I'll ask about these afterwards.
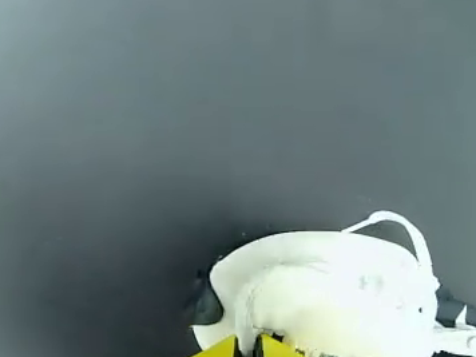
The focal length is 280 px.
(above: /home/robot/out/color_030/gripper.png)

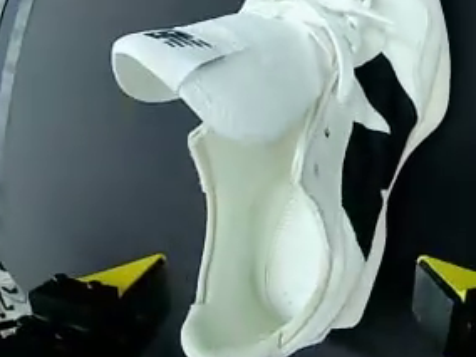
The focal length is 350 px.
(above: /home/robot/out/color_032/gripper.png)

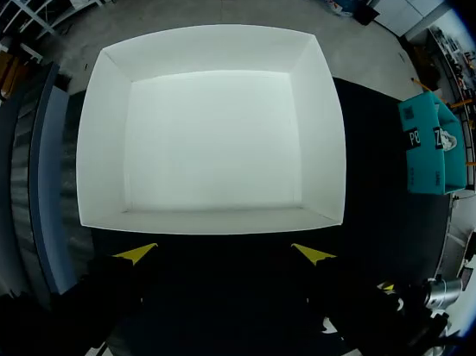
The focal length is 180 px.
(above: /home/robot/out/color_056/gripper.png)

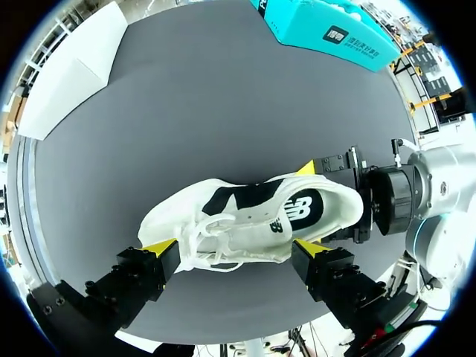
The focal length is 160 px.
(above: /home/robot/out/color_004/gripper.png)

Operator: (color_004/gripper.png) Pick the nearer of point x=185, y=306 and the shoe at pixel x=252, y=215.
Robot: the shoe at pixel x=252, y=215
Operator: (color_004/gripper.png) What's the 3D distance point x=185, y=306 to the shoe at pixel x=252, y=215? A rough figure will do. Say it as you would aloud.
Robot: twenty-six centimetres
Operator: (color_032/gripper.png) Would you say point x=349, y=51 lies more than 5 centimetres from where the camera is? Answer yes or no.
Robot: yes
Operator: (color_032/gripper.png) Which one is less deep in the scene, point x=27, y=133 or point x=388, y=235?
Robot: point x=388, y=235
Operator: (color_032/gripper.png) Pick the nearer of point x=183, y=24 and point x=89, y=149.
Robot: point x=183, y=24
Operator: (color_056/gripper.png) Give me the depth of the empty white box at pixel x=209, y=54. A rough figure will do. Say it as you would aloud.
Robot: twenty-nine centimetres
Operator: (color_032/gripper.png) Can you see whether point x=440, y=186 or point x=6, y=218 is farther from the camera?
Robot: point x=6, y=218
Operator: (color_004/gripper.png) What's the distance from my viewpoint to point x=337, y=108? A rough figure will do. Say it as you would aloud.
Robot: twenty-five centimetres
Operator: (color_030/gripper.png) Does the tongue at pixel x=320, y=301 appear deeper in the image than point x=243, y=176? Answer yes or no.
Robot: no
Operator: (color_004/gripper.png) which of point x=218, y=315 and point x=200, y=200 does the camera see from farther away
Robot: point x=218, y=315
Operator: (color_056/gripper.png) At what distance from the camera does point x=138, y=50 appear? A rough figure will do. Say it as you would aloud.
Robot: twenty-three centimetres
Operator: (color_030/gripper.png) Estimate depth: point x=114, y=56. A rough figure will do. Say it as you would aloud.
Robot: eighteen centimetres
